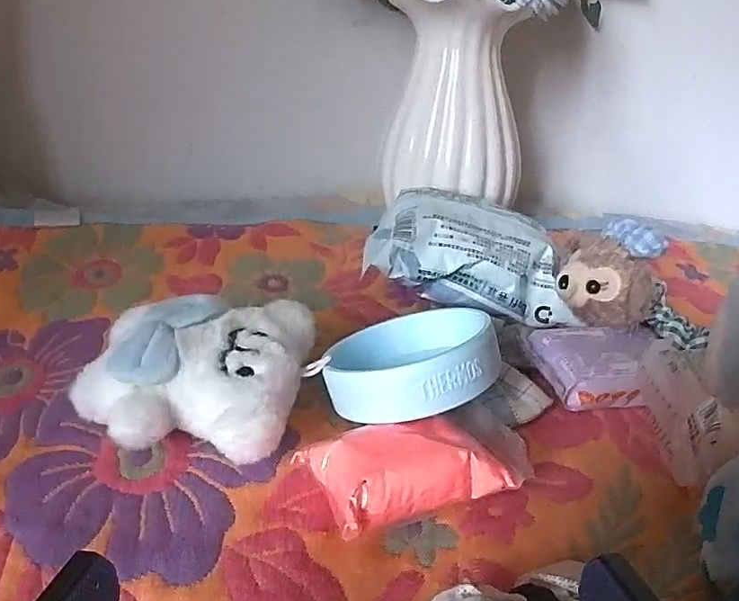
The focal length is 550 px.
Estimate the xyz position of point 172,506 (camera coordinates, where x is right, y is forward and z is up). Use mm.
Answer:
(-69, 173, -70)

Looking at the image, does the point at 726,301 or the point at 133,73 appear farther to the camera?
the point at 133,73

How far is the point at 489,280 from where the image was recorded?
28.0 cm

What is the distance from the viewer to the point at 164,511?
17.1 cm

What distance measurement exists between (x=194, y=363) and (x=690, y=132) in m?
0.508

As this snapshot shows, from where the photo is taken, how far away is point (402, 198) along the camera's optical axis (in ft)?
0.996

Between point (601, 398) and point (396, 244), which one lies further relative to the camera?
point (396, 244)

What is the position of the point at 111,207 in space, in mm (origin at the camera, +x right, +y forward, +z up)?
(-201, 401, 80)

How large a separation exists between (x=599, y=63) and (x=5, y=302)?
0.490 meters

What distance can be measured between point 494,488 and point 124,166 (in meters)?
0.397

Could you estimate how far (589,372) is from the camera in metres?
0.224

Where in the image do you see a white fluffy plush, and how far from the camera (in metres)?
[207,372], 0.188 metres

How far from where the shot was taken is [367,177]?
460 mm

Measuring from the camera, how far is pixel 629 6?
40.4 centimetres

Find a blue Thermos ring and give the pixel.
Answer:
(414, 372)

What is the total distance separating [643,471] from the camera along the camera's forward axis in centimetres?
20.1

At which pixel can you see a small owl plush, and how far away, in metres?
(607, 286), 0.253 metres

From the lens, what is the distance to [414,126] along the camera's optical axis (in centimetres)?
32.5

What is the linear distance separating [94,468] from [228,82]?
1.072 feet

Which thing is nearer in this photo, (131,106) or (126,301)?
(126,301)
